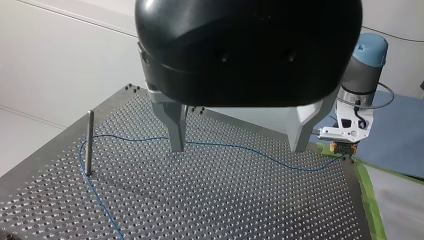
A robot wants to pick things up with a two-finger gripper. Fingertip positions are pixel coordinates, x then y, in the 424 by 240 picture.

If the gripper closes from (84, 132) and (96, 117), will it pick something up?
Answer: Yes

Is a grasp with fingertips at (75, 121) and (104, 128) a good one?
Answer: Yes

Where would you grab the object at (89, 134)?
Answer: [[83, 122], [98, 126]]

